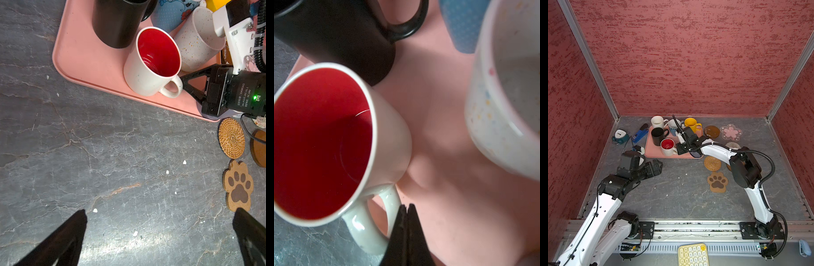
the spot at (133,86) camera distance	294 mm
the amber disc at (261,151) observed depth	401 mm
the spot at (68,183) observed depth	250 mm
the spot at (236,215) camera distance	84 mm
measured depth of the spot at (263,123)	434 mm
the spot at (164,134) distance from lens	315 mm
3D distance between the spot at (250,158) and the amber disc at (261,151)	50 mm
